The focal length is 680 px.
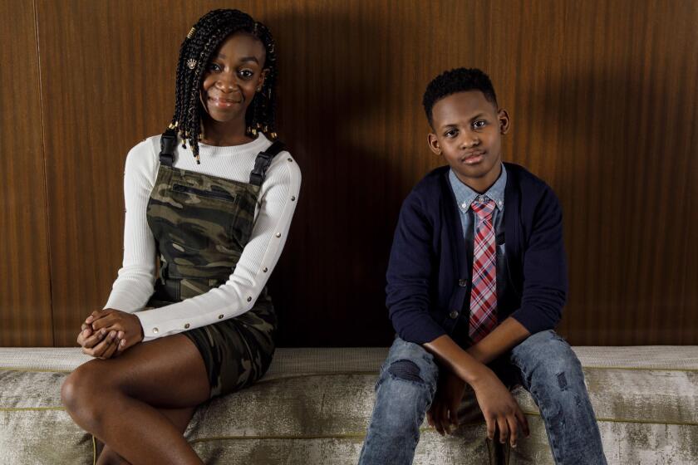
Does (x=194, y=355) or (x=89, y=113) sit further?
(x=89, y=113)

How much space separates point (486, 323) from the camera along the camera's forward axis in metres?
1.67

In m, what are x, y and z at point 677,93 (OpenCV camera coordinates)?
(0.93, -0.39, 1.92)

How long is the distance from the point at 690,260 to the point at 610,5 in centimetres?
78

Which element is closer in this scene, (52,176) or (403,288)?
(403,288)

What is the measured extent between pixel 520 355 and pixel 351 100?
0.86 m

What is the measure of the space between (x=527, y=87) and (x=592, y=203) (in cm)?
39

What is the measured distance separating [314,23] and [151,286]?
33.5 inches

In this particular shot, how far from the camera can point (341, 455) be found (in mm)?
1612

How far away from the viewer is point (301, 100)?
1947 millimetres

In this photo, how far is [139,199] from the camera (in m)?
1.71

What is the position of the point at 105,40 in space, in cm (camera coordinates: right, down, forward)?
(-68, -54, 191)

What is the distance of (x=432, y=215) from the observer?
1.66 metres

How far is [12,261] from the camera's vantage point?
203 centimetres

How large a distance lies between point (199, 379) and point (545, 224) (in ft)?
2.92

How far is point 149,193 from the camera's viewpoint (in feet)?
5.67

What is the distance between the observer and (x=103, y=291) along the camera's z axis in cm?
205

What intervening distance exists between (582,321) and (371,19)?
3.57 ft

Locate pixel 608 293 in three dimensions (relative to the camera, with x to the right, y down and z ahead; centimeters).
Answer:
(78, 18, 203)

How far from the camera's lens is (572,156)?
1958mm
